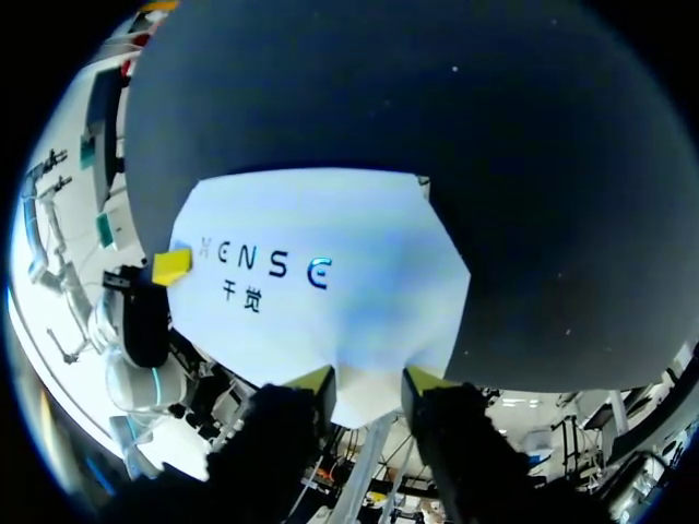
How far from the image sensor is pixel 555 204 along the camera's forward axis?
0.352ft

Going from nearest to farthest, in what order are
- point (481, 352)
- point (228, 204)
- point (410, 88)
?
1. point (410, 88)
2. point (228, 204)
3. point (481, 352)

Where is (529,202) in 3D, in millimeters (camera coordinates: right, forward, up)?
(107, 115, 51)

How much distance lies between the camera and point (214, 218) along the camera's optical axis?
152 mm

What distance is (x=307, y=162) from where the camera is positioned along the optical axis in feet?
0.512

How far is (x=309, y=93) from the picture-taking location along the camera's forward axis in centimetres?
12.5

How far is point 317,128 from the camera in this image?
139 mm

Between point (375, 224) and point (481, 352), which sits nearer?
point (375, 224)

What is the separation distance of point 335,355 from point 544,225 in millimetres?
157

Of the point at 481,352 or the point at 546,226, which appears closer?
the point at 546,226

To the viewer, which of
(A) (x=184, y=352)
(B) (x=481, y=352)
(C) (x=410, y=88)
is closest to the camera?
(C) (x=410, y=88)

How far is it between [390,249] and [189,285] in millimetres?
172

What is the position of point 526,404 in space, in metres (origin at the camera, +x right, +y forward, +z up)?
(1.233, 1.228, -0.951)

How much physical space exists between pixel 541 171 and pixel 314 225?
0.149 m

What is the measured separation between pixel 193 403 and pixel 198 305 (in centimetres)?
278.9

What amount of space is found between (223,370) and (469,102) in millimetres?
3236

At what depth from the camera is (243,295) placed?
0.448 feet

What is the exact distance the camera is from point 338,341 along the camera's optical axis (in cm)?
11.6

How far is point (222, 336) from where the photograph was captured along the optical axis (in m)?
0.142

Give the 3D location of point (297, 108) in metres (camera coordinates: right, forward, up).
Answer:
(-0.052, 0.134, 0.132)

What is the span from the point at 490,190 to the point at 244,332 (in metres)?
0.187

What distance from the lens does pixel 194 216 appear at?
162mm
